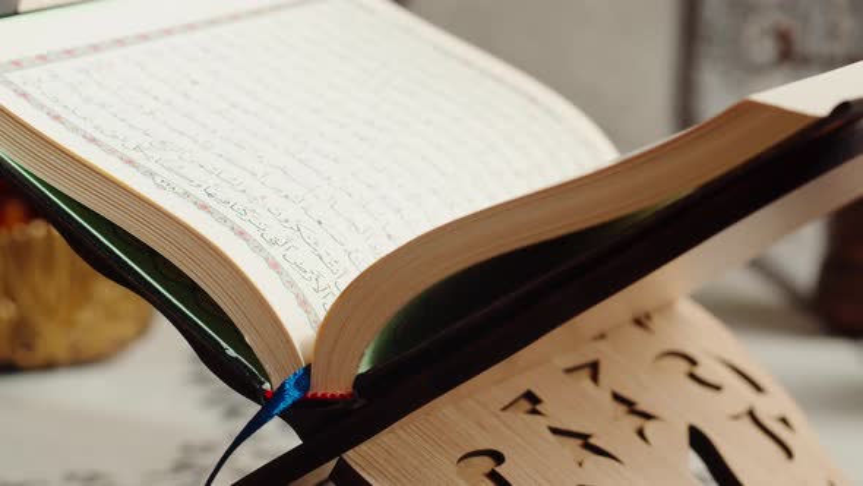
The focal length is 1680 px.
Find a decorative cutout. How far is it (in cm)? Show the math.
Pixel: (581, 445)
Edge pixels: (549, 429), (622, 463)
Size in pixels = sqrt((622 - 549)^2 + (463 - 429)^2) = 81 px
Real size: about 2.2 cm
Depth = focal length * real size / size in pixels = 1680 * 2.2 / 81 = 45.6 cm
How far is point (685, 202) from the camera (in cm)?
40.6
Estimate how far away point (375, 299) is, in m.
0.416
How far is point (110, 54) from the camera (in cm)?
50.3
